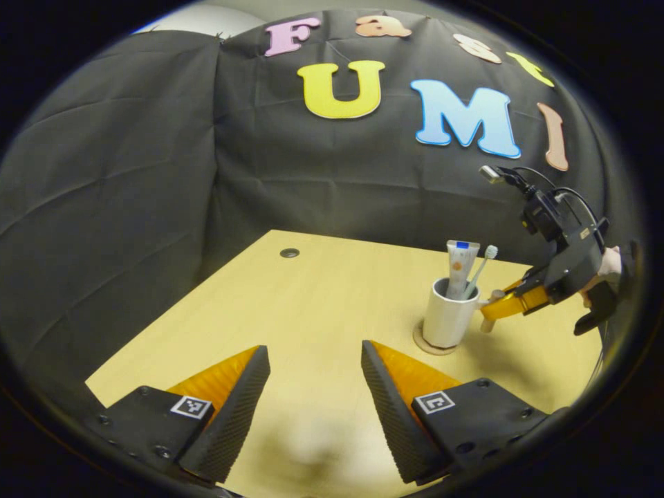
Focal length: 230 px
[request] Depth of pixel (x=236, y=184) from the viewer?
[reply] 898 mm
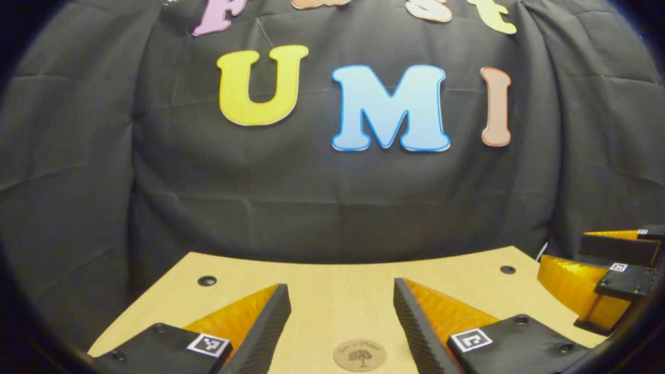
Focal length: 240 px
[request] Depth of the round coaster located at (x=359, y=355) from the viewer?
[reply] 350 mm
